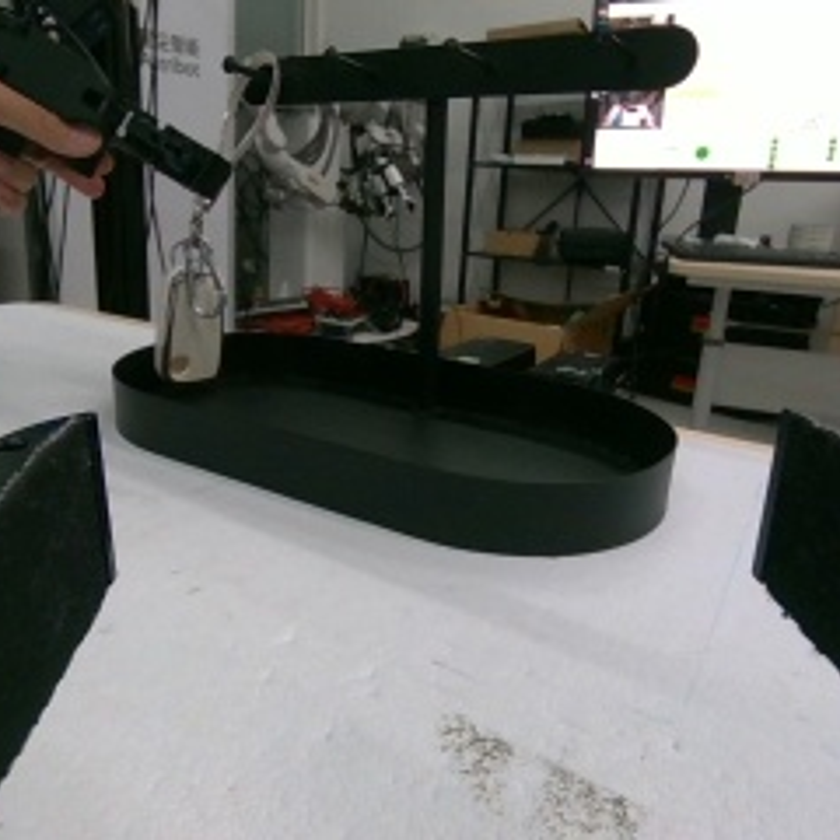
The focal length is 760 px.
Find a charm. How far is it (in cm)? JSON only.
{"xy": [190, 330], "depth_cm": 43.2}
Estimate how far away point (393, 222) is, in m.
3.249
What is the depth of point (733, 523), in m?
0.316
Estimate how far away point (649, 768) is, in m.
0.184
